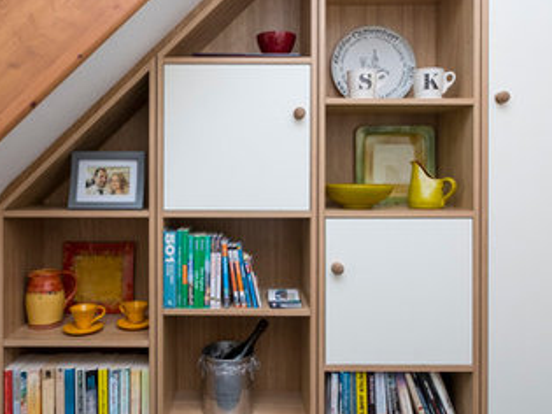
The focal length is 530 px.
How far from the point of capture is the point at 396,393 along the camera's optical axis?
1.65 m

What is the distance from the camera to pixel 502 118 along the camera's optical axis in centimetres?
160

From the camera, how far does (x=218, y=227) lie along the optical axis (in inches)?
74.3

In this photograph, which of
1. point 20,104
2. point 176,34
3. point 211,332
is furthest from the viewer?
point 211,332

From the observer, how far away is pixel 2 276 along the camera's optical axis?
153 centimetres

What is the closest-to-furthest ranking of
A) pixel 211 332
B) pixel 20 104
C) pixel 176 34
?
1. pixel 20 104
2. pixel 176 34
3. pixel 211 332

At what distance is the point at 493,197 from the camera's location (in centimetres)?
160

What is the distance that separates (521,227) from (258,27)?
1.08m

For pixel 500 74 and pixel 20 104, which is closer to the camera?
pixel 20 104

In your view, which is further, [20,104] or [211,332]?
[211,332]

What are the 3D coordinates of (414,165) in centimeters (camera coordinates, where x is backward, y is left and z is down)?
(-169, -43, -13)

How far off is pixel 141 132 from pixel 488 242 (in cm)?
119

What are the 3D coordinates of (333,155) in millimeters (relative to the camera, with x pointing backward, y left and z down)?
(-1900, -200, -185)

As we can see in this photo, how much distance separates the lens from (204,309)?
1.57 meters

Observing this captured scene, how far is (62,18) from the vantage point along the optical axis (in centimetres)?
113

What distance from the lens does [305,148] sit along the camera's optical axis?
1558 millimetres

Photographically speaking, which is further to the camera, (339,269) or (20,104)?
(339,269)

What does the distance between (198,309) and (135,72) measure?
2.38 ft

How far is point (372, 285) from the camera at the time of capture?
159 cm

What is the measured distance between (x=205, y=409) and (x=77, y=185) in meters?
0.81

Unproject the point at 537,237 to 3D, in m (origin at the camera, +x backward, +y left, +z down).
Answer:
(-1.60, -0.76, 0.09)

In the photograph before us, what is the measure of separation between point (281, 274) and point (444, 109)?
780 mm

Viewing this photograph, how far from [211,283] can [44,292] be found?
1.75ft
